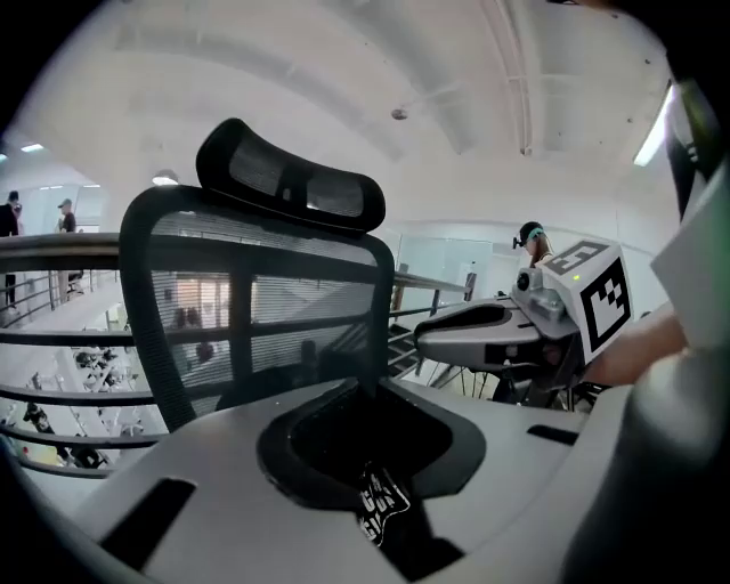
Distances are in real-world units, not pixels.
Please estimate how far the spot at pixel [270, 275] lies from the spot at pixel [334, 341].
0.19 m
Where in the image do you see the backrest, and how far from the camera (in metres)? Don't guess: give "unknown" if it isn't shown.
[264, 332], 0.27 m
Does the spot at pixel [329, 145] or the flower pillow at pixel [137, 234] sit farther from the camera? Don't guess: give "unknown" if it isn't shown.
unknown
